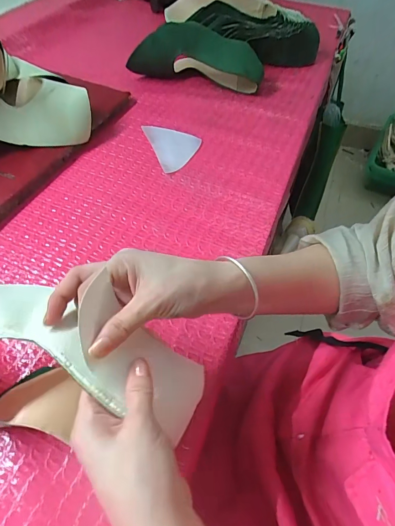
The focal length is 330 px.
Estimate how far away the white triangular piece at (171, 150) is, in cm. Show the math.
Endpoints: (147, 139), (201, 139)
Physical size ~ 8.8 cm
Size in pixels = 201 - 147 = 54 px
Distance from the camera = focal length * physical size / size in pixels = 330 * 8.8 / 54 = 53.8 cm
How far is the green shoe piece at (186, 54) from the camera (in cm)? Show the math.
Endpoints: (133, 50), (264, 72)
Physical size ~ 24.3 cm
Size in pixels = sqrt((264 - 133)**2 + (72 - 50)**2) = 133 px
Distance from the camera = focal length * physical size / size in pixels = 330 * 24.3 / 133 = 60.3 cm
